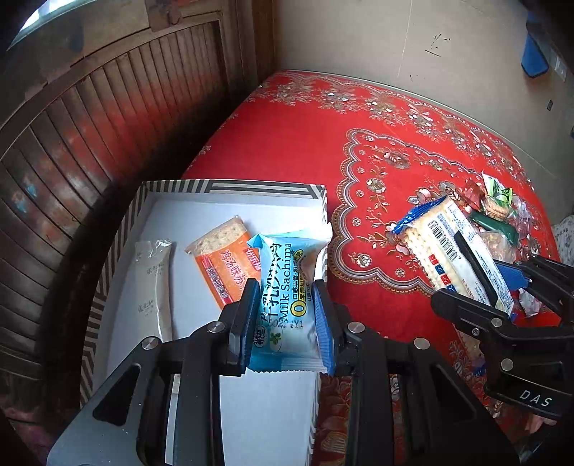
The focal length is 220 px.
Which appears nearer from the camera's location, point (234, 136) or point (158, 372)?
point (158, 372)

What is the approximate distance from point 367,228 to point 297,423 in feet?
0.701

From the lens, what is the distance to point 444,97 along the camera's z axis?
1.488 ft

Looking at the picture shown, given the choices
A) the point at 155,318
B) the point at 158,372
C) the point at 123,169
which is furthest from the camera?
the point at 123,169

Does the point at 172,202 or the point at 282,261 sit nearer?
the point at 282,261

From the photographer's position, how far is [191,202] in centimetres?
25.4

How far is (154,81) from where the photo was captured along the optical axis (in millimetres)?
220

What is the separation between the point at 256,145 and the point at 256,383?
1.019 feet

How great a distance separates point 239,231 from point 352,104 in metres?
0.385

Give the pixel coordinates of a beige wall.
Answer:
[394, 39]

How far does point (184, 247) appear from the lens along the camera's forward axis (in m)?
0.225

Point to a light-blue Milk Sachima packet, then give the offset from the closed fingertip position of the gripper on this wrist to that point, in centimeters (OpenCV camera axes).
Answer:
(287,287), offset (0.2, -0.9, -2.5)

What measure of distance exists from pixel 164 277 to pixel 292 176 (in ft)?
0.643

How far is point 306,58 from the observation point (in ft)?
1.637

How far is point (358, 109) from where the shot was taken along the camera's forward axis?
0.387m

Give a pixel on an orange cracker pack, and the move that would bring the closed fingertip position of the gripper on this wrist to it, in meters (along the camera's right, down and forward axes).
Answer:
[226,262], offset (-0.052, -0.010, 0.065)

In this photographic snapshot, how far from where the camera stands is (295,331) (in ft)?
0.309

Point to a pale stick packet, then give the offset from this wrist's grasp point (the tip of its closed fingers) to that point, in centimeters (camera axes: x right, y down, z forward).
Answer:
(154, 287), offset (-12.6, 1.7, 5.5)

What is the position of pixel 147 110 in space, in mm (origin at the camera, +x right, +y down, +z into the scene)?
(-193, -176, 232)

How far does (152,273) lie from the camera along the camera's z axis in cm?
19.2

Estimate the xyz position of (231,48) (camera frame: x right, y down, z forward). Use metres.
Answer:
(-0.120, -0.424, 0.358)
